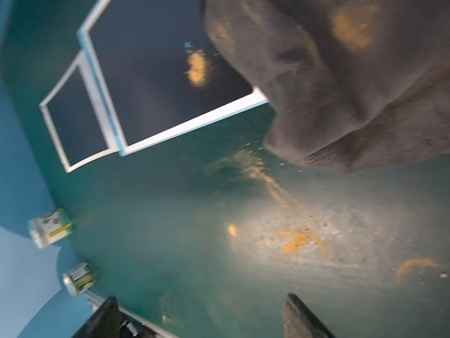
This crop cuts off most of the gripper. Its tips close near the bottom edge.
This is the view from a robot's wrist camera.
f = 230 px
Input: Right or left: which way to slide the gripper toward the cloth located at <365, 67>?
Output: Right
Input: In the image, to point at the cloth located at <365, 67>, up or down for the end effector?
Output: Up
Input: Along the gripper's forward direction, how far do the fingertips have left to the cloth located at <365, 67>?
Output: 103 millimeters
